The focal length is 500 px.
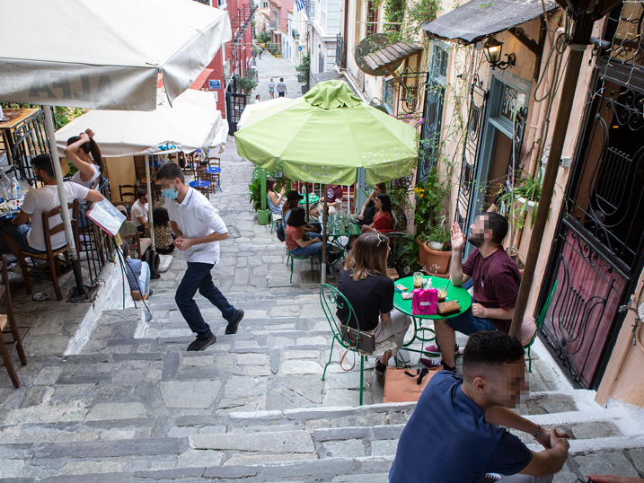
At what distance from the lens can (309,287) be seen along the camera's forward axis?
8.01 metres

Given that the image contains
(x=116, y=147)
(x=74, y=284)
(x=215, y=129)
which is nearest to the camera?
(x=74, y=284)

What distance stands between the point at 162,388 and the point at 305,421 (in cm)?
136

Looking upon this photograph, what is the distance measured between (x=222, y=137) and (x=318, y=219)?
238 cm

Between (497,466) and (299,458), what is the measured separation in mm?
1530

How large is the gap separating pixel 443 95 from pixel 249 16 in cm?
4259

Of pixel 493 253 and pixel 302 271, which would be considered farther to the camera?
pixel 302 271

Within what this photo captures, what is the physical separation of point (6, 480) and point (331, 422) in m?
2.07

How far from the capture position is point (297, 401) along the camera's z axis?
14.0 ft

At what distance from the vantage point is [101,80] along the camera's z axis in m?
3.18

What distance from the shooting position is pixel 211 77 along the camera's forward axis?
2439cm

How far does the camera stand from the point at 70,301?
5194 millimetres

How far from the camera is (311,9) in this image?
97.7ft

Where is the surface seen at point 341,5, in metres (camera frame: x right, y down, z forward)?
(0.76, -9.03, 18.99)

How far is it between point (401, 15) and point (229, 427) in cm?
909

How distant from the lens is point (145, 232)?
939 cm

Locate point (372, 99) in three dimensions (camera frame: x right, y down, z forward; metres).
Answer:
(1.38, -3.89, 13.54)

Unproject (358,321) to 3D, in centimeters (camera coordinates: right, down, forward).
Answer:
(30, 66, 409)

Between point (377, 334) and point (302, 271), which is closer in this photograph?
point (377, 334)

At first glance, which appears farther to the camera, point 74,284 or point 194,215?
point 74,284

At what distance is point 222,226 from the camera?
15.7 ft

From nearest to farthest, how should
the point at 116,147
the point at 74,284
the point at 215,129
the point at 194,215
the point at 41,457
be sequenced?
the point at 41,457, the point at 194,215, the point at 74,284, the point at 116,147, the point at 215,129

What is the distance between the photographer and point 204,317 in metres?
6.34
